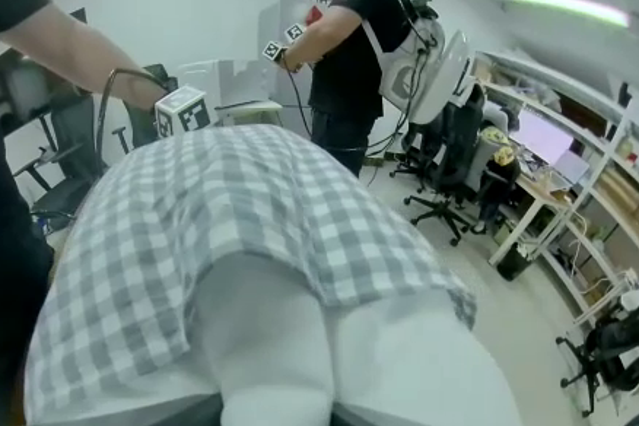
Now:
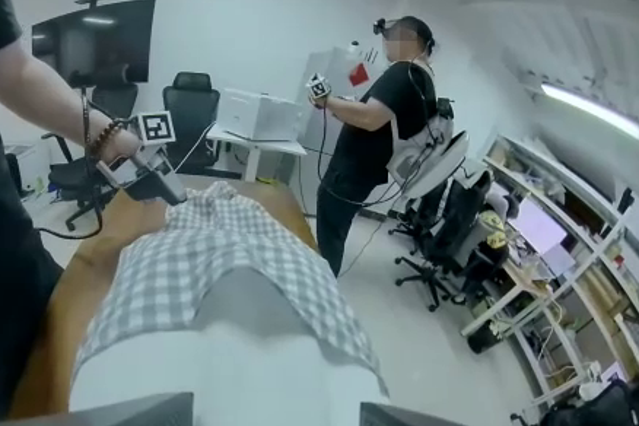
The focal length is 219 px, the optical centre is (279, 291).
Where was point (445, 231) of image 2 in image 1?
[449, 157]
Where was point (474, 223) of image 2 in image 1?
[478, 142]
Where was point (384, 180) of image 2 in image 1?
[380, 111]
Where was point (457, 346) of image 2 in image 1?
[488, 277]
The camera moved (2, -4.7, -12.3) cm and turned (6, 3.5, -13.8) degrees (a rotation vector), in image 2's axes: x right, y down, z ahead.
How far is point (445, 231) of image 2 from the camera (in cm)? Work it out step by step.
Same point in image 1: (449, 157)
Lens distortion: too large to triangulate
Estimated depth: about 166.5 cm
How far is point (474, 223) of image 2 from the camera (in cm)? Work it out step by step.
Same point in image 1: (478, 142)
Lens distortion: too large to triangulate
Estimated depth: about 147.0 cm
